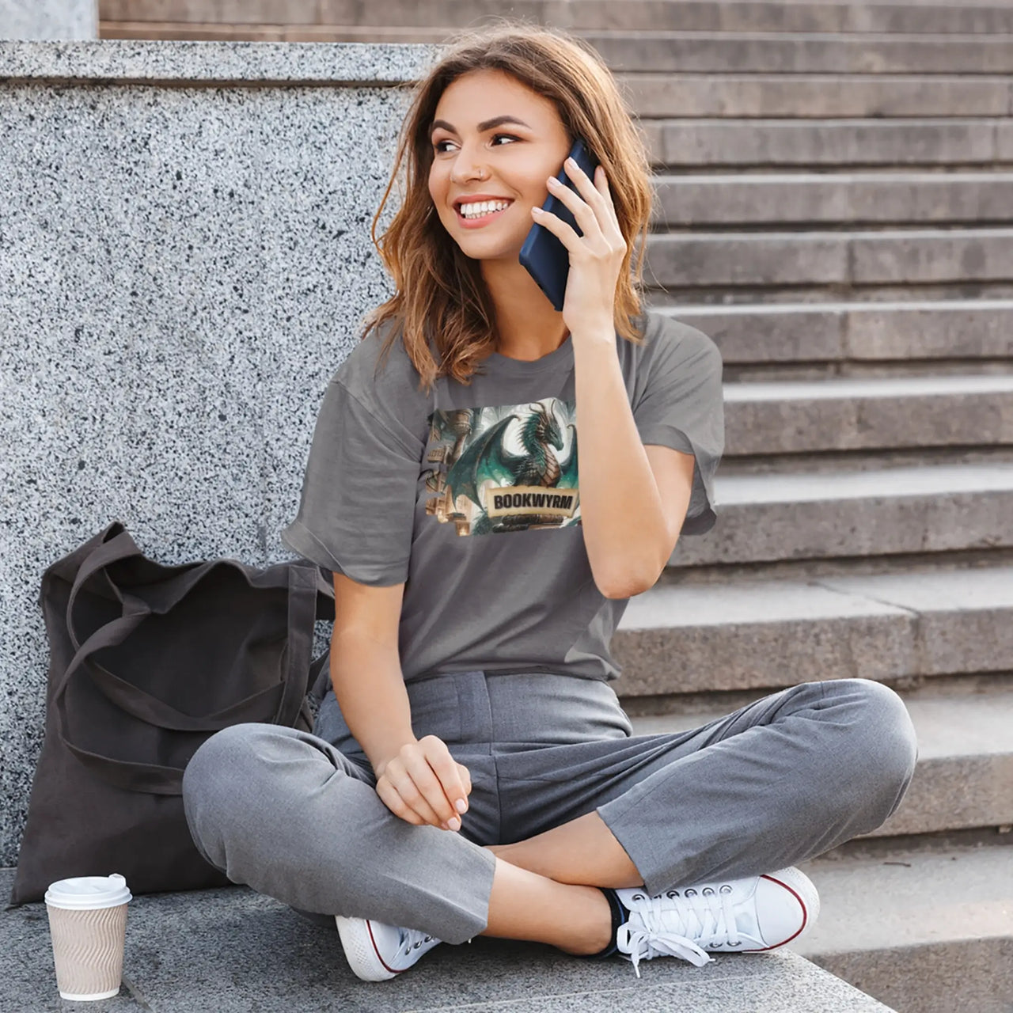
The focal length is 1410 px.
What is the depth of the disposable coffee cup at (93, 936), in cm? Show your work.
Edges: (88, 876), (88, 1000)
Actual size ≈ 18.1 cm
Size in the image = 1000 - 876 = 124 px
Depth = focal length * actual size / size in the image = 1410 * 18.1 / 124 = 205.8 cm
